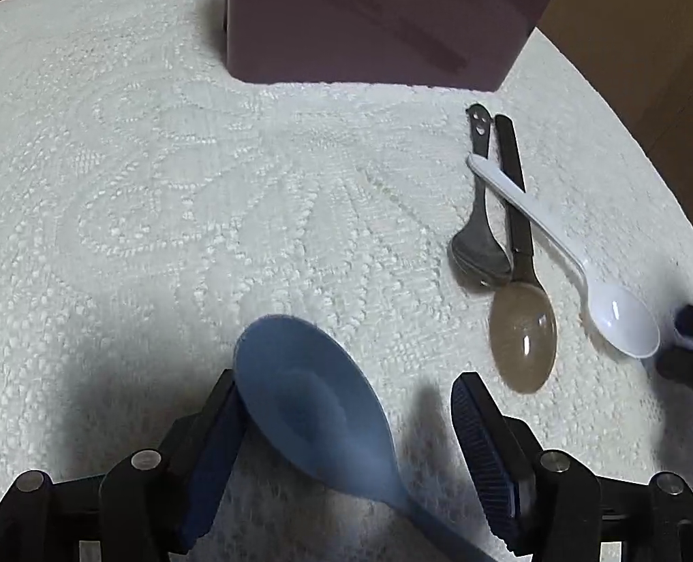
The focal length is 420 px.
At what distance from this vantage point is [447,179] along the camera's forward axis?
0.192m

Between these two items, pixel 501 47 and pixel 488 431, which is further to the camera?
pixel 501 47

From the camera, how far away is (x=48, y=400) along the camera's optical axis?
0.107m

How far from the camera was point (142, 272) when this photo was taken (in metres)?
0.137

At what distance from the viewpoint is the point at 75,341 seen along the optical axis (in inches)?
4.69

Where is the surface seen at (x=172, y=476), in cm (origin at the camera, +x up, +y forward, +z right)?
(-3.9, 7.1, -3.4)

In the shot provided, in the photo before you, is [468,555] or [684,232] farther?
[684,232]

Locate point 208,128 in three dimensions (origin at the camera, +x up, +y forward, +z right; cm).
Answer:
(7.0, 17.6, -6.3)

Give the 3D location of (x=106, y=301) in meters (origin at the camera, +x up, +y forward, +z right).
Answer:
(-0.008, 0.128, -0.083)

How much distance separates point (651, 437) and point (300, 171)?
20.2 centimetres

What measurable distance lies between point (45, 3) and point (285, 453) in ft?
1.218

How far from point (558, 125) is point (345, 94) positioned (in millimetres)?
152

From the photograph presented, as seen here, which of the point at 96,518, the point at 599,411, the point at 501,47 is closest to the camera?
the point at 96,518

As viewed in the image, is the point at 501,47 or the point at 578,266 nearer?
the point at 578,266

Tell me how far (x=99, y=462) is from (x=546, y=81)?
36.5 centimetres

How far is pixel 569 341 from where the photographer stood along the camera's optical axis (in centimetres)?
16.2

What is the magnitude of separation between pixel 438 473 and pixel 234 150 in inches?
5.96

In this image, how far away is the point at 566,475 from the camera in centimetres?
6.9

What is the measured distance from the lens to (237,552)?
0.101 m

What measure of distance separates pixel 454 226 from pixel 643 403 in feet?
0.411

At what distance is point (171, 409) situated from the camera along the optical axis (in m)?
0.117

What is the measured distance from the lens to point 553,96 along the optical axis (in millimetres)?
269

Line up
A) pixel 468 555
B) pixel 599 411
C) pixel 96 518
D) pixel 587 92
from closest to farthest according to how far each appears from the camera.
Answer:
pixel 96 518, pixel 468 555, pixel 599 411, pixel 587 92
